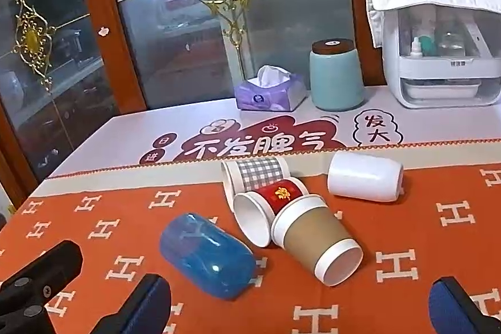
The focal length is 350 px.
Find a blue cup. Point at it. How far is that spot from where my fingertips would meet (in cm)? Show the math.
Where the fingertips would meet: pixel (302, 286), depth ≈ 12.9 cm
Blue cup: pixel (213, 258), depth ≈ 36.3 cm
Ahead = object depth − fingertip depth = 36.3 − 12.9 = 23.4 cm
Right of the fingertips ≈ -9.3 cm
Down from the fingertips ≈ 3.8 cm
Total distance = √(ahead² + right² + down²) = √(23.4² + (-9.3)² + 3.8²) = 25.5 cm
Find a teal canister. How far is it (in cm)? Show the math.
Position in the image: (336, 80)
Edges: (310, 77), (361, 73)
Apparent size = √((361 − 310)² + (77 − 73)²) = 51 px
True size ≈ 10.8 cm
Depth = focal length × true size / apparent size = 350 × 10.8 / 51 = 74.1 cm
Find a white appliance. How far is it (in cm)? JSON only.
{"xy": [438, 19], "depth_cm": 60.3}
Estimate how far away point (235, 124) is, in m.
0.75
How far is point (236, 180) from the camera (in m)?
0.46
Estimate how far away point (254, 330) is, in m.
0.34
